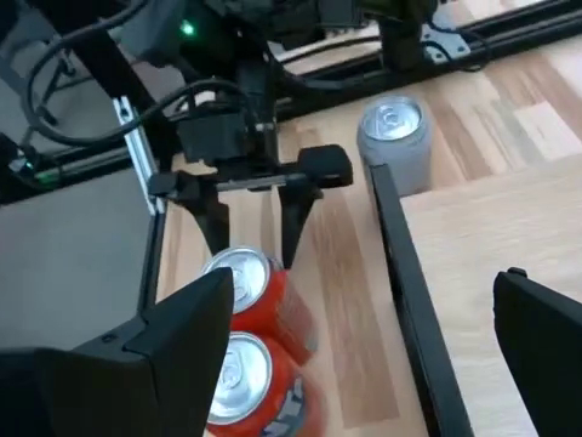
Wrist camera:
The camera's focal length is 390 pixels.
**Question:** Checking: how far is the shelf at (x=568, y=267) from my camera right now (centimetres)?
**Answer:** 19.3 centimetres.

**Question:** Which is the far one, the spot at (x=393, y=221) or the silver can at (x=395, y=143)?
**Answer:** The silver can at (x=395, y=143).

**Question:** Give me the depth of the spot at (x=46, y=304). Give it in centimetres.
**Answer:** 160.0 centimetres.

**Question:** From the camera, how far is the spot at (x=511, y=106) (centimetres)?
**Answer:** 45.4 centimetres.

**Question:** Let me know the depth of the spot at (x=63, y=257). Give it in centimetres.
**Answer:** 174.6 centimetres.

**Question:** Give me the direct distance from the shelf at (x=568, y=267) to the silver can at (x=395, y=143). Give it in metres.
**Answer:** 0.163 metres.

